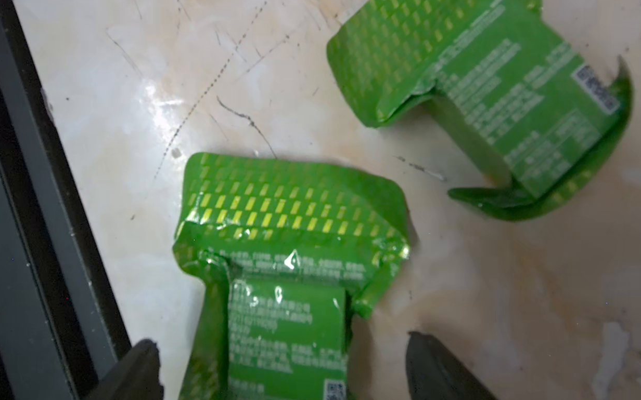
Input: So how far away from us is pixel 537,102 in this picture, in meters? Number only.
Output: 0.095
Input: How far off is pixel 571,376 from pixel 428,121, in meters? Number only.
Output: 0.081
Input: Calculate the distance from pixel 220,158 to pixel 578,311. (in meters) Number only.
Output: 0.116
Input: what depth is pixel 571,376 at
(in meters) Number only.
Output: 0.118
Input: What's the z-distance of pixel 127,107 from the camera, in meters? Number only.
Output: 0.113
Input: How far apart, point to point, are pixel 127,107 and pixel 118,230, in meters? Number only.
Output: 0.040
